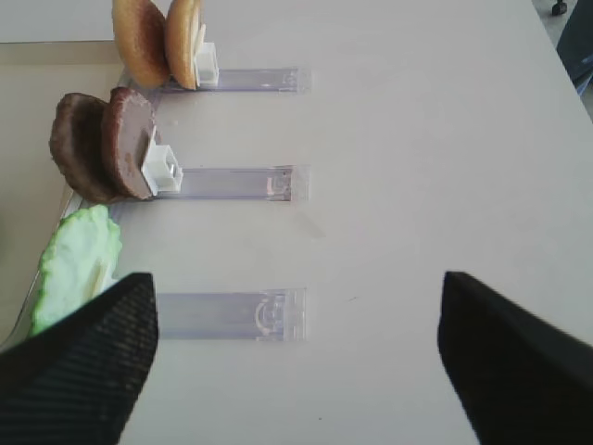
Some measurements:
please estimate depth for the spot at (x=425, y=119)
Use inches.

15.4

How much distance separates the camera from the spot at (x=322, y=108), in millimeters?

398

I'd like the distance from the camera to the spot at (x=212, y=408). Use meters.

0.257

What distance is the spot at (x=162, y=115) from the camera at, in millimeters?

390

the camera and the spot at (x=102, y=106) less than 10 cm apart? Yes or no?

No.

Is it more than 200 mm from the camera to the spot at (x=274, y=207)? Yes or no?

Yes.

